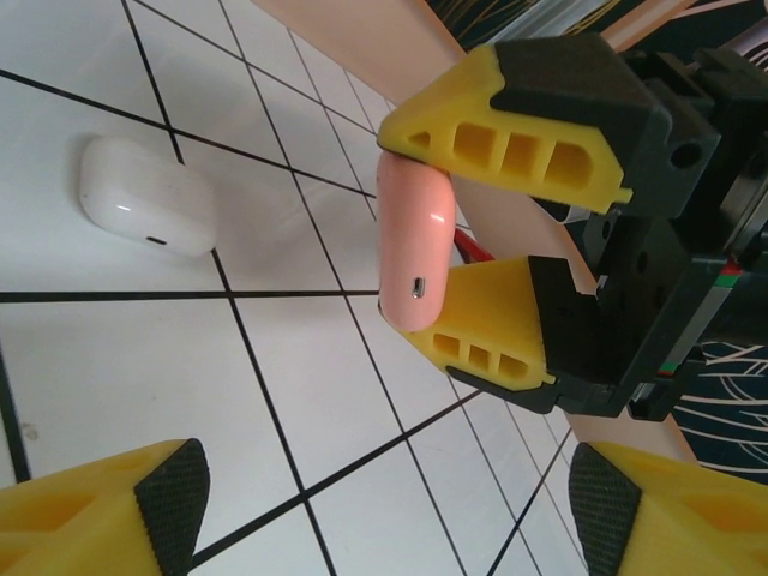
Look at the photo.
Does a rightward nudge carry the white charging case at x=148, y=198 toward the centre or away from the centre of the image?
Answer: toward the centre
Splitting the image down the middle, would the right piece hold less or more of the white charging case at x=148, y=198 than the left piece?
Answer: less
